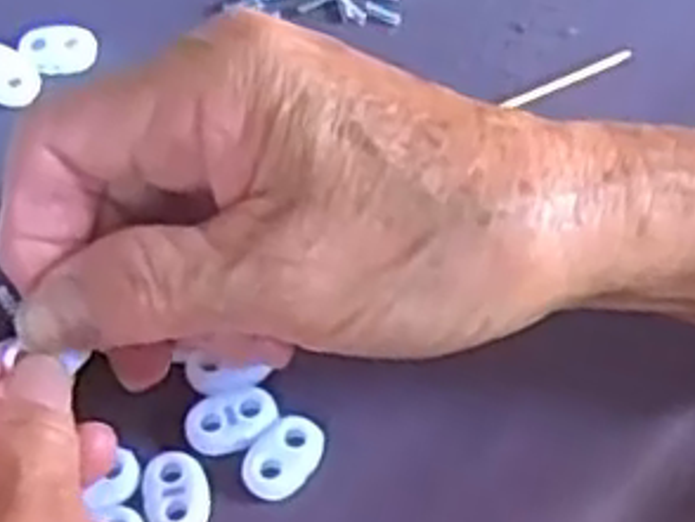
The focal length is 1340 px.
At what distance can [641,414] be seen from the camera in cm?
32.5

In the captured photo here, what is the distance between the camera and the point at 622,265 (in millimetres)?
267

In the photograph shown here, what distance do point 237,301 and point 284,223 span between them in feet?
0.060

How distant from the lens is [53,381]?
0.897ft

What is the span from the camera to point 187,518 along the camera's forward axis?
1.022 feet

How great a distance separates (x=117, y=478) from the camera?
12.47 inches

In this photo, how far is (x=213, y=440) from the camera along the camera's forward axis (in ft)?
1.058

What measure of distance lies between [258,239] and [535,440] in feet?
0.323

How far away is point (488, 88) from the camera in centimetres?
39.8

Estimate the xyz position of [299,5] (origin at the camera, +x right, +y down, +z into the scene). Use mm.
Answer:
(-15, -77, 414)

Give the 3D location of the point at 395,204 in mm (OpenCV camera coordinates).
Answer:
(9, -11, 255)

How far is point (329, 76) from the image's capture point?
0.855 ft

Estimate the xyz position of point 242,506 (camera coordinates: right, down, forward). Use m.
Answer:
(-0.025, 0.059, 0.315)

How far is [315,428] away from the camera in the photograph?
0.324m
